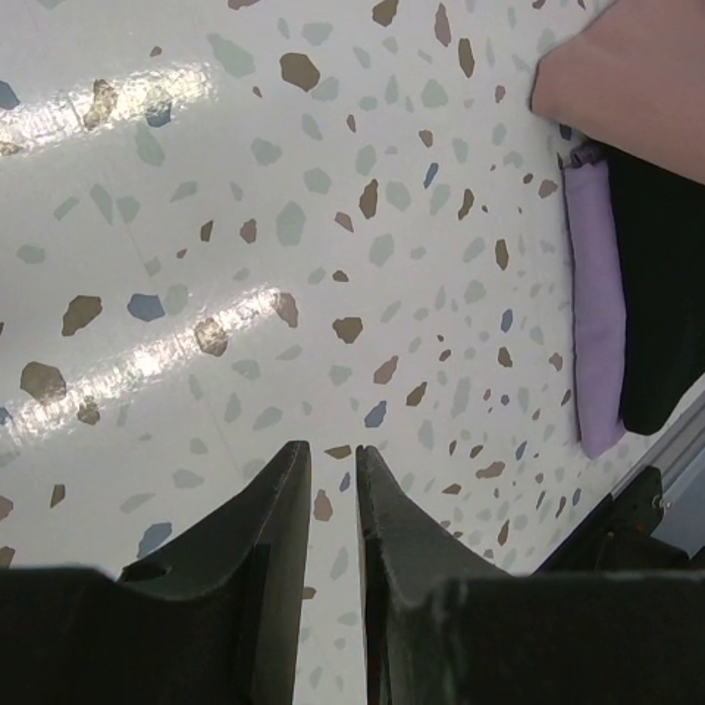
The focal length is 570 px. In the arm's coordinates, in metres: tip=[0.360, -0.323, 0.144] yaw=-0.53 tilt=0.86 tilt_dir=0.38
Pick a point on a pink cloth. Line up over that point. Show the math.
Pink cloth: at (701, 87)
Going straight down, the gripper lands at: (167, 363)
Error right in the image ≈ 0.278 m
Error up in the image ≈ 0.140 m
Image right, in the arm's axes = (cos(yaw), sin(yaw)) = (cos(-0.53), sin(-0.53)) = (0.863, -0.506)
Image up, in the arm's axes = (-sin(yaw), cos(yaw)) = (0.506, 0.863)
Move = error right · image right + error up · image up = 0.278 · (0.863, -0.506) + 0.140 · (0.506, 0.863) = (0.311, -0.020) m
New position = tip + move = (0.360, -0.323) + (0.311, -0.020) = (0.671, -0.343) m
Length of the move = √(0.311² + (-0.020)²) = 0.312 m
Lined up before moving (within 0.02 m)? 0.312 ≥ 0.02, so no
